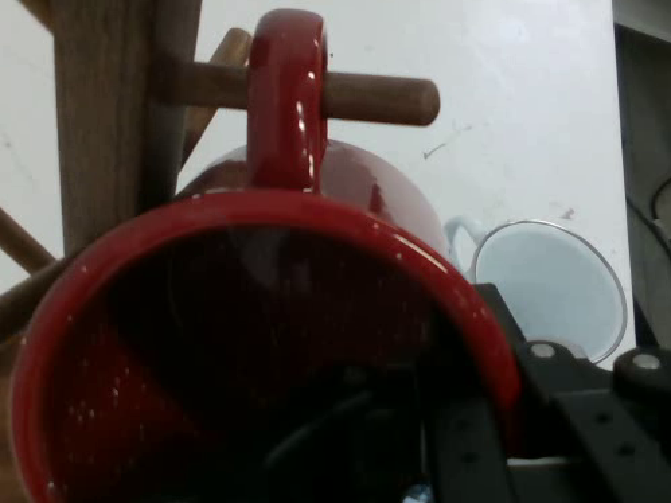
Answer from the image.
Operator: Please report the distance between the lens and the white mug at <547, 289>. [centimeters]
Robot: 44.8 cm
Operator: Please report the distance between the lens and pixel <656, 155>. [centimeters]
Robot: 137.8 cm
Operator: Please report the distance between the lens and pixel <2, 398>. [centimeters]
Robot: 36.6 cm
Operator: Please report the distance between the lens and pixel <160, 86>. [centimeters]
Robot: 15.7 cm
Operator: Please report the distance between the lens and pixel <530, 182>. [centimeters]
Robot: 54.2 cm
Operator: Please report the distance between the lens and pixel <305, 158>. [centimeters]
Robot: 14.5 cm
